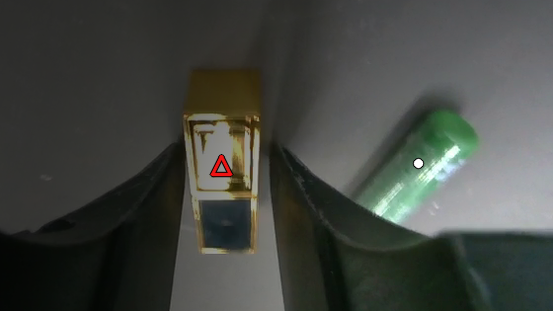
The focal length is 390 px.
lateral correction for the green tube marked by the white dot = Right
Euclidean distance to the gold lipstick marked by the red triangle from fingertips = 2.3 cm
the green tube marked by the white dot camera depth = 13.4 cm
